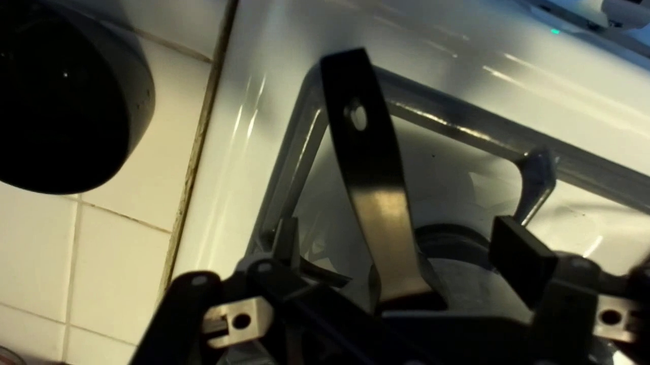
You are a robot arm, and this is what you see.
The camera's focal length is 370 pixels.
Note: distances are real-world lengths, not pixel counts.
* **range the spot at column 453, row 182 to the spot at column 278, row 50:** 13.6cm
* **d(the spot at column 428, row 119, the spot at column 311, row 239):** 11.3cm
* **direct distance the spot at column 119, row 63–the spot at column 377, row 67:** 11.9cm
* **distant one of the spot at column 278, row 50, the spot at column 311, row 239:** the spot at column 311, row 239
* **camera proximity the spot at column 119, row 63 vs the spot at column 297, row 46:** the spot at column 119, row 63
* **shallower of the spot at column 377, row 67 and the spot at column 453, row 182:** the spot at column 377, row 67
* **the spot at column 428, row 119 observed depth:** 19.9cm
